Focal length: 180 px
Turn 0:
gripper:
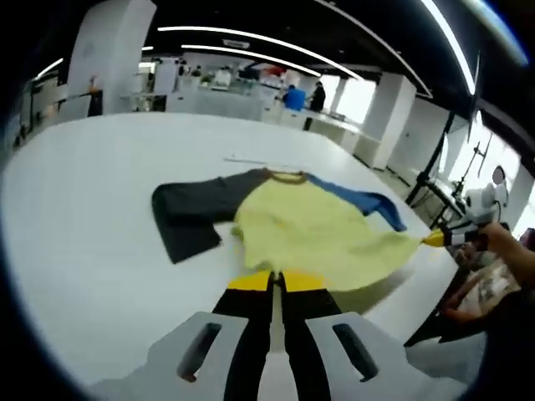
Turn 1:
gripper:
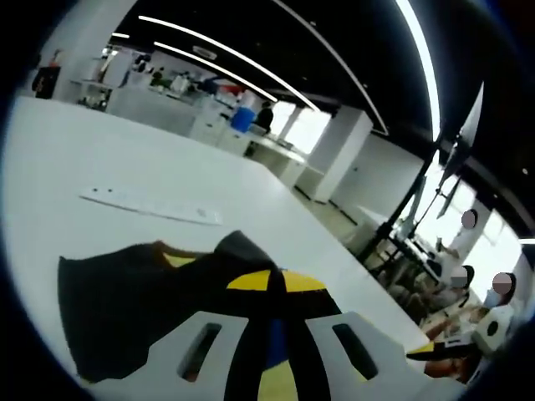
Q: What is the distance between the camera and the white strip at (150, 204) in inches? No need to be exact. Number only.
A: 11
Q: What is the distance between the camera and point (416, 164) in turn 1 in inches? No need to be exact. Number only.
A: 128
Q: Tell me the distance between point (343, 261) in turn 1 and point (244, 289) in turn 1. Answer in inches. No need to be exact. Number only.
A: 18
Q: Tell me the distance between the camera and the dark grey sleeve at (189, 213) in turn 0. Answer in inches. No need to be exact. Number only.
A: 10
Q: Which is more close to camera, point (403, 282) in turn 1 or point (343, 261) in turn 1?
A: point (343, 261) in turn 1
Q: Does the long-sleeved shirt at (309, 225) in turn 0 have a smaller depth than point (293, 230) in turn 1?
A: yep
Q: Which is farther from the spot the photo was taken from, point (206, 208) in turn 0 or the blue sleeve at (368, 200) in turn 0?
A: blue sleeve at (368, 200) in turn 0
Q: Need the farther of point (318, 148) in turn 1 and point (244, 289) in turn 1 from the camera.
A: point (318, 148) in turn 1
